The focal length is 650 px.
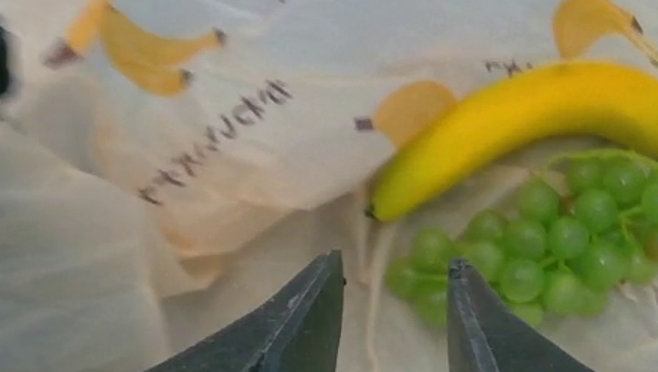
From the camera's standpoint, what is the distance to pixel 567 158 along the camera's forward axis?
0.987 feet

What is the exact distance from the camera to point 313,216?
0.320 meters

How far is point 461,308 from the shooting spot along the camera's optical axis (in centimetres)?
10.9

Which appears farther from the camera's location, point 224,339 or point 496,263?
point 496,263

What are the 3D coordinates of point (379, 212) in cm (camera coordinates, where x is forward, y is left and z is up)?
(29.6, -2.3, -1.2)

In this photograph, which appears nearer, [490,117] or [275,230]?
[490,117]

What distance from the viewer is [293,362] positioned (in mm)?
92

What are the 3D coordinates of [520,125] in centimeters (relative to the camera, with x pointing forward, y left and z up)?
(27.5, -8.3, 2.6)

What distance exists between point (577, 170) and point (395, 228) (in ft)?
0.293

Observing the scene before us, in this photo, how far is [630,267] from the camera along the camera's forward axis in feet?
0.869

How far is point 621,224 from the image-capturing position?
10.36 inches

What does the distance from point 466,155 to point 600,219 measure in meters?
0.063

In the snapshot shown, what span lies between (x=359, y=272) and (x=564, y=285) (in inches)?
3.72

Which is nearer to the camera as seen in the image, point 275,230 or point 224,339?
point 224,339

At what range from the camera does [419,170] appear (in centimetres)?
28.0

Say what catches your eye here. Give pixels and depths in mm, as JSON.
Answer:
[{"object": "yellow banana", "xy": [534, 120], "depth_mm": 275}]

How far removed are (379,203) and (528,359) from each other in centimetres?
21.0

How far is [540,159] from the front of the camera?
31.2 centimetres
